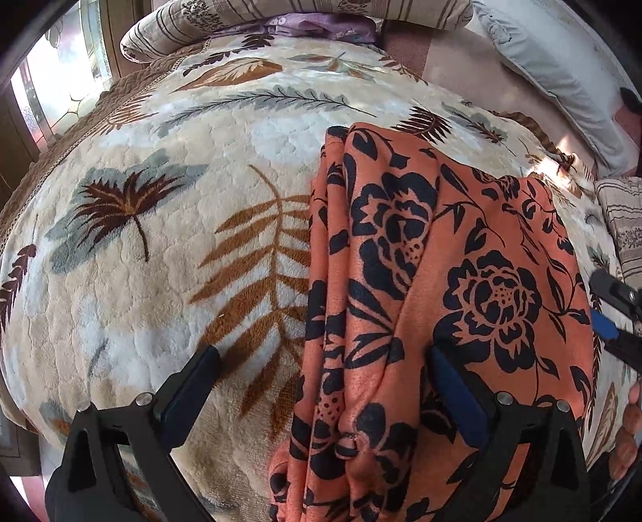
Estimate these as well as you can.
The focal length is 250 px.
* **depth separation pixel [113, 243] to pixel [282, 157] (mm):** 60
* **pixel of the leaf-patterned blanket:** [160, 281]
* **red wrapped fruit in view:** False.
